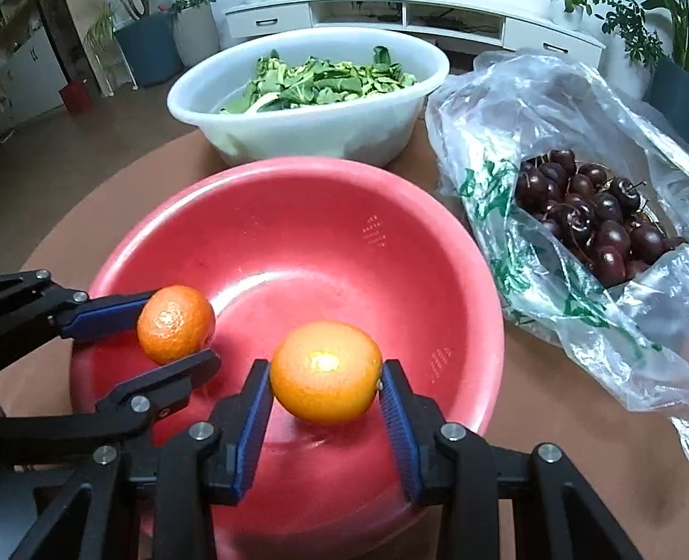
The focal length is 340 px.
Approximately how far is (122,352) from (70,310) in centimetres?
3.9

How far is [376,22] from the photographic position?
1.411 metres

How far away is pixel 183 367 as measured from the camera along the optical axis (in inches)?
4.71

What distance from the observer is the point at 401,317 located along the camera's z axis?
6.82 inches

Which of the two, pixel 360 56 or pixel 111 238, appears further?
pixel 360 56

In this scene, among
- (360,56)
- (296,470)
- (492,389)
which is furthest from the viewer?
(360,56)

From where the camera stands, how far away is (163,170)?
0.984 feet

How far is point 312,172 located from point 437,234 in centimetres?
7.9

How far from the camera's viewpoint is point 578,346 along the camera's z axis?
0.127 metres

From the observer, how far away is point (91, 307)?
0.117 m

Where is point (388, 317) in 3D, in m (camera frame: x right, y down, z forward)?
(0.024, 0.020, 0.180)

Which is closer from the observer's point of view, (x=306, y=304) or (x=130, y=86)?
(x=306, y=304)

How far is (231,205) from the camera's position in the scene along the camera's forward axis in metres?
0.187

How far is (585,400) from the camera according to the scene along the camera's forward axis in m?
0.149

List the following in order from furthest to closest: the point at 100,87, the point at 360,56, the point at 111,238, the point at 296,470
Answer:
the point at 100,87
the point at 360,56
the point at 111,238
the point at 296,470

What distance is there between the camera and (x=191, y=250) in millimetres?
185

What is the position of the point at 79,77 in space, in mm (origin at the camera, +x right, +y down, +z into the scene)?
(-2295, -1823, 1831)

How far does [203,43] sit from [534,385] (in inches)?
91.18

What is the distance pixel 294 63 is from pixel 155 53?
2.162 metres

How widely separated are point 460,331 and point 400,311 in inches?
2.00

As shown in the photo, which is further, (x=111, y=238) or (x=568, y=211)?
(x=111, y=238)

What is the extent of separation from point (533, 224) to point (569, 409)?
0.106 metres

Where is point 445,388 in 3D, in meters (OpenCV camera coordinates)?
(0.039, 0.041, 0.120)
